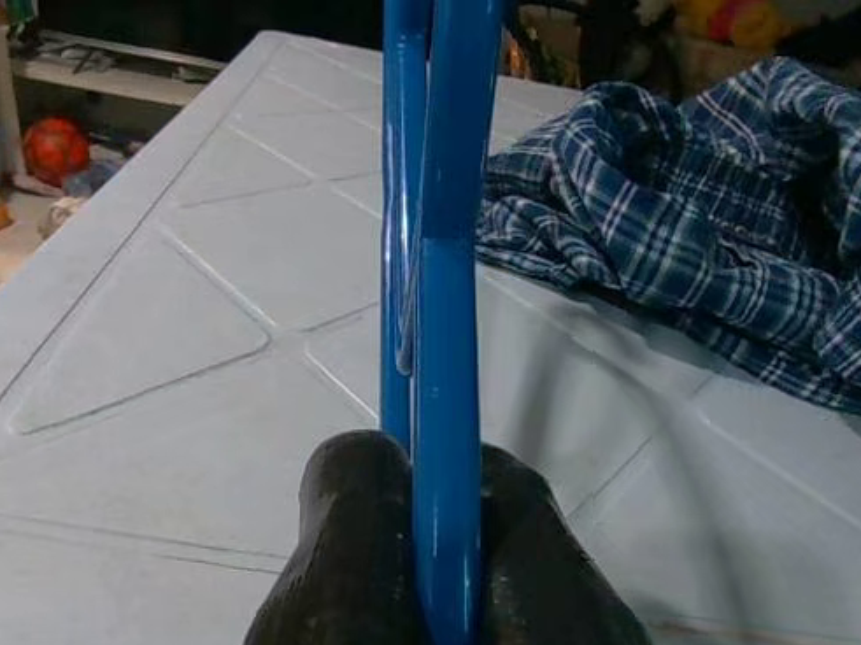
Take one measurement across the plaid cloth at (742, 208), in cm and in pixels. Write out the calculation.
Real size ≈ 13.3 cm
Edge pixels: (689, 335), (802, 69)
Size in the image = √((802 − 689)² + (335 − 69)²) = 289 px
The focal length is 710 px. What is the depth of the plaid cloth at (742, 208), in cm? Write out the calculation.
Distance from the camera = focal length × real size / size in the image = 710 × 13.3 / 289 = 32.7 cm
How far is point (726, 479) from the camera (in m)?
0.242
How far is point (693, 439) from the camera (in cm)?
25.8
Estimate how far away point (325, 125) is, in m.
0.507
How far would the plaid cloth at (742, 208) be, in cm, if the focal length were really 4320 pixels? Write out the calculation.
Distance from the camera = focal length × real size / size in the image = 4320 × 13.3 / 289 = 198.8 cm
